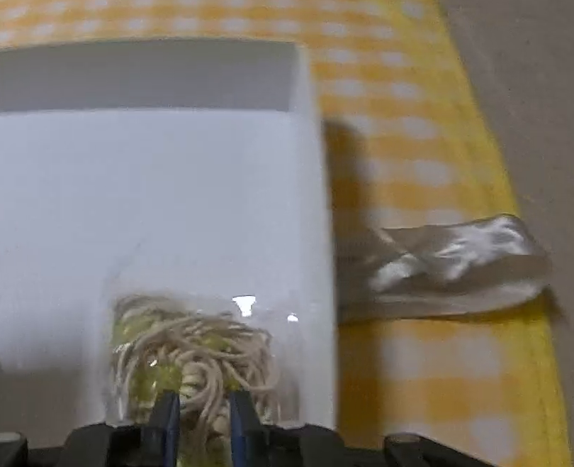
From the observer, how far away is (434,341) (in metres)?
0.232

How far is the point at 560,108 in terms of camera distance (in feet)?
1.173

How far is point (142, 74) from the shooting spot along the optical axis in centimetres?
29.7

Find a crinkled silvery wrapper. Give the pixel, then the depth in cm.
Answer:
(444, 267), 23.8 cm

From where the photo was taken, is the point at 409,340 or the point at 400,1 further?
the point at 400,1

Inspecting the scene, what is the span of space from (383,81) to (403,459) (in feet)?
1.021

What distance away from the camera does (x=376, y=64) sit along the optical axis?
1.201ft

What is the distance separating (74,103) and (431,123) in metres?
0.227

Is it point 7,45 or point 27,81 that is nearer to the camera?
point 27,81

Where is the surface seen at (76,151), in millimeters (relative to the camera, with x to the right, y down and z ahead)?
(-120, -49, 286)

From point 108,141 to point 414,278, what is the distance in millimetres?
187

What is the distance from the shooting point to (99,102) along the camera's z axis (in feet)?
1.005

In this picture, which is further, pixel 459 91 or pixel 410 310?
pixel 459 91

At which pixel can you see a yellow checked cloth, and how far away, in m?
(409,118), 0.329 m

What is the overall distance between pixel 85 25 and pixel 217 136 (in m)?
0.181

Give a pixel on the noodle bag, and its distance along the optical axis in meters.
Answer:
[197, 345], 0.169 meters

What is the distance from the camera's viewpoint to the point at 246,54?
29.2 cm

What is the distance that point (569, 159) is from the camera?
0.323 m

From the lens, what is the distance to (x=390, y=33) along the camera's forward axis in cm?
39.4

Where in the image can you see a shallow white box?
[83, 77]

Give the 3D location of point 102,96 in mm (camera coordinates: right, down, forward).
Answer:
(-111, -86, 304)
